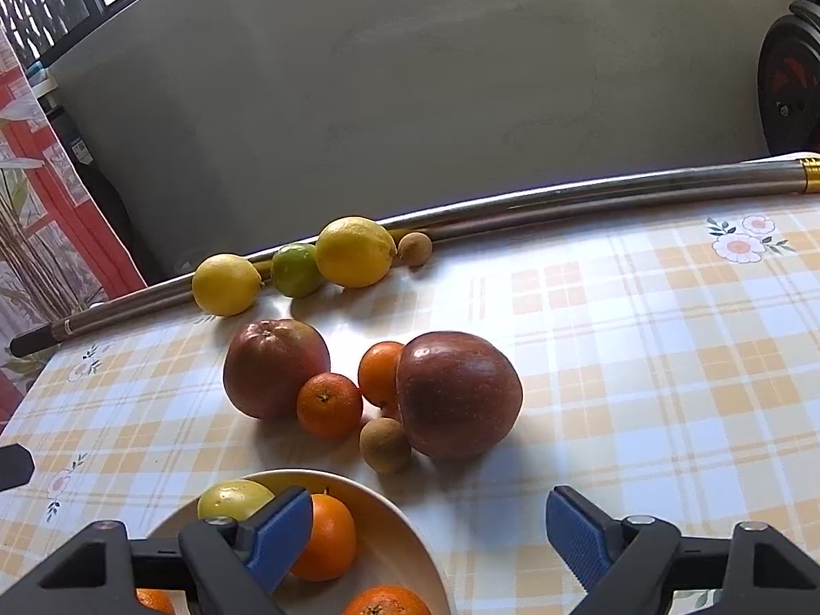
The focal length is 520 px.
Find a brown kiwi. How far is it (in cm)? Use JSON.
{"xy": [385, 443], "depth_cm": 26.0}
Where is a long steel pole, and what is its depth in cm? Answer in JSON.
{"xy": [568, 198], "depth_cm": 38.6}
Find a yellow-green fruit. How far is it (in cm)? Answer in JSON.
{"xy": [233, 499], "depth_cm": 22.6}
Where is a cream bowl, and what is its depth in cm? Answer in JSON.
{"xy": [416, 554], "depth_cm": 20.6}
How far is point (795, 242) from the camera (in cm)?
29.5
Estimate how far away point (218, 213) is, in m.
1.549
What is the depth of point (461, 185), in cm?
142.6
